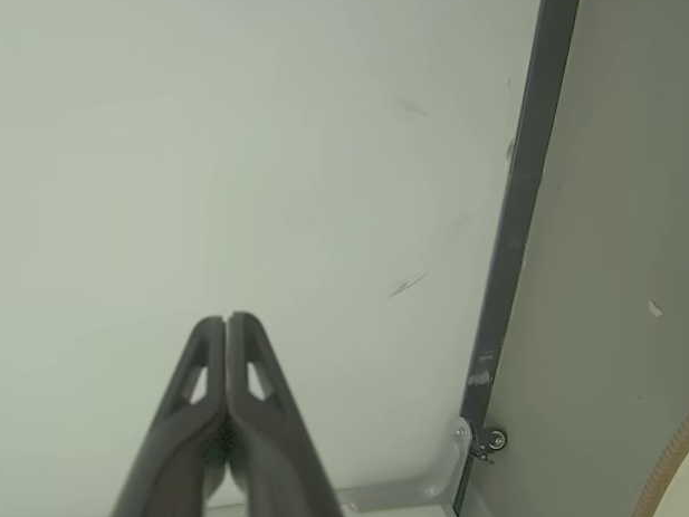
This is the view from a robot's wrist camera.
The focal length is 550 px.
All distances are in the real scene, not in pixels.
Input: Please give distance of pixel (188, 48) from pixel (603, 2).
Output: 40.1 cm
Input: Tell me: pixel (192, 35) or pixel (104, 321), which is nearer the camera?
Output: Pixel (192, 35)
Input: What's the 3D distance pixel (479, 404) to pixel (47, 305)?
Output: 66.7 cm
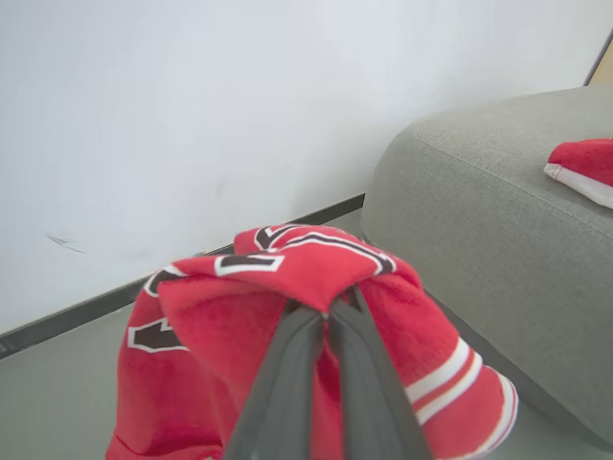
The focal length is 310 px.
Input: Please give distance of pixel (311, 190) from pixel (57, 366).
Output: 56.3 cm
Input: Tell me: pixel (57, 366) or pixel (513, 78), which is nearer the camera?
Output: Pixel (57, 366)
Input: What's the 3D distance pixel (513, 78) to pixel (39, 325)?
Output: 134.8 cm
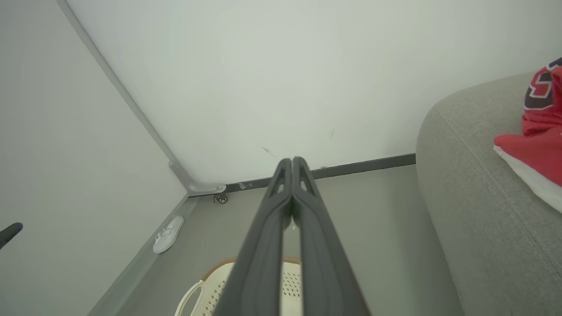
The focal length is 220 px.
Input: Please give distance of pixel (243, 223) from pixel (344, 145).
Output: 46.6 cm
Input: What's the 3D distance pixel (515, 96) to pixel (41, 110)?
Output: 106.0 cm
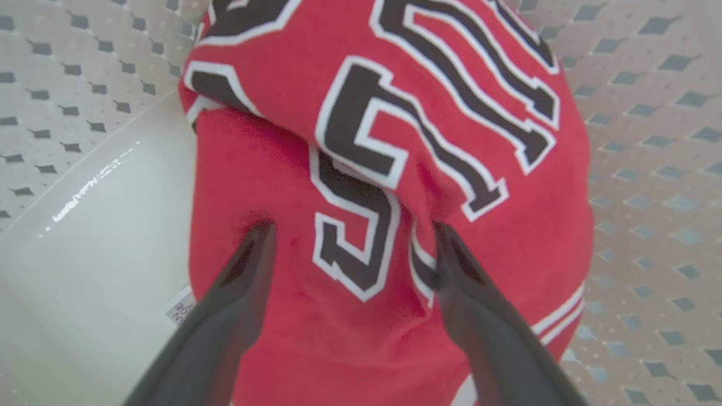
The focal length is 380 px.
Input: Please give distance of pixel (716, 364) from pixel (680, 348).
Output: 1.0 cm
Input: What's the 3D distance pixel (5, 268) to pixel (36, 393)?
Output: 6.0 cm
